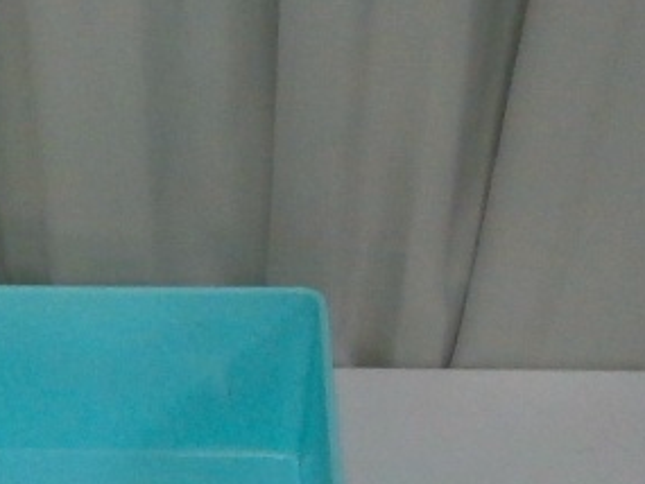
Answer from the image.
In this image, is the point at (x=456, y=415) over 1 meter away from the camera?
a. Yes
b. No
b.
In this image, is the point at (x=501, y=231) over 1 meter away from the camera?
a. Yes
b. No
b.
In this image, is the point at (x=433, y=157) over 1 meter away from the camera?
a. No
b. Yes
a.
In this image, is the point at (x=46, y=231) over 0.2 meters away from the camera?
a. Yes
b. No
a.
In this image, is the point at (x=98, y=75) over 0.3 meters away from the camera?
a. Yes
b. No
a.
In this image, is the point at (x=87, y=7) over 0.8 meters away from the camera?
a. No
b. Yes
a.
